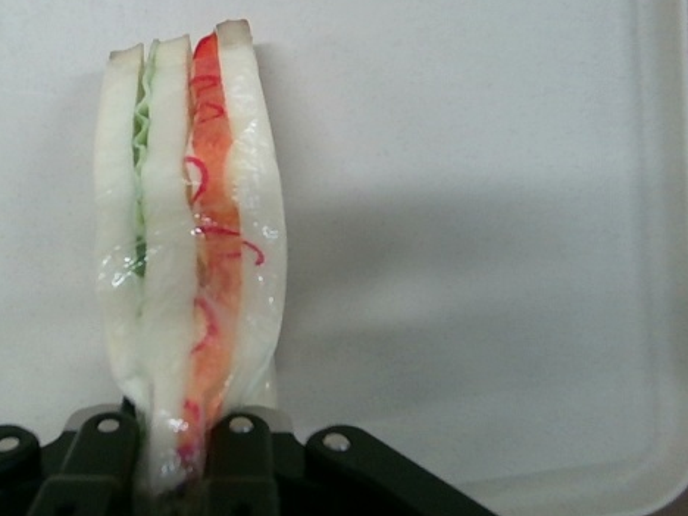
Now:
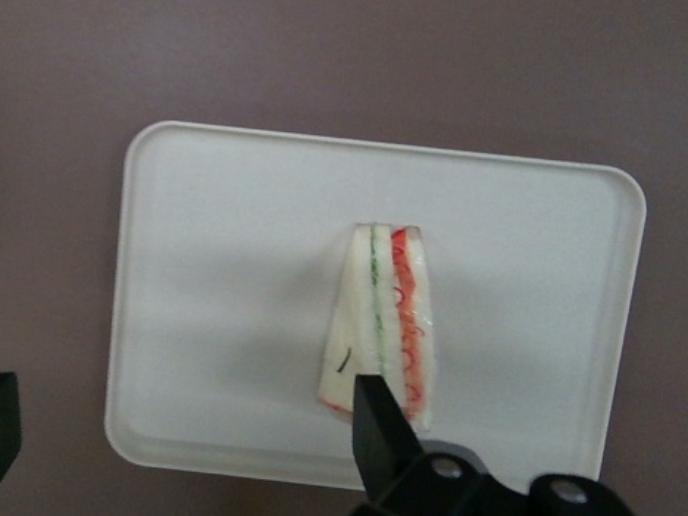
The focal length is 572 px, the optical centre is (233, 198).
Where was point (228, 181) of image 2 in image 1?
out of view
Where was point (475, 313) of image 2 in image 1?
[392, 183]
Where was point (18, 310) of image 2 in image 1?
out of view
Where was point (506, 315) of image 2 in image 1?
[451, 172]
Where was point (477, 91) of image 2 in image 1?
out of view
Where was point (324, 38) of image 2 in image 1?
out of view
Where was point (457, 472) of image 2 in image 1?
on the gripper
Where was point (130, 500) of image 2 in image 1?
out of view
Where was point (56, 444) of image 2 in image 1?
out of view
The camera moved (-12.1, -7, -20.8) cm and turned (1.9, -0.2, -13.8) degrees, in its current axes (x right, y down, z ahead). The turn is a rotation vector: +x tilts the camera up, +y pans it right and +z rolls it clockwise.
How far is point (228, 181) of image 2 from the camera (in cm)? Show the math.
In image 1: out of view, so can't triangulate
Depth by eye ≈ 42.1 cm
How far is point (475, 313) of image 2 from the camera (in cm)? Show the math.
In image 1: (392, 183)
Lens distortion: small
With the camera's turn undone = (392, 183) rotated by (-1.9, 0.2, 13.8) degrees = (391, 240)
Parallax in x = 391 − 475 = -84 px
Pixels from centre = 391 − 233 = 158 px
Depth = (focal length × move right − pixels from centre × move ahead) / parallax = (572 × (-12.1) − 158 × (-20.8)) / (-84) = (-6921.2 − (-3286.4)) / (-84) = -3634.8 / (-84) = 43.3 cm
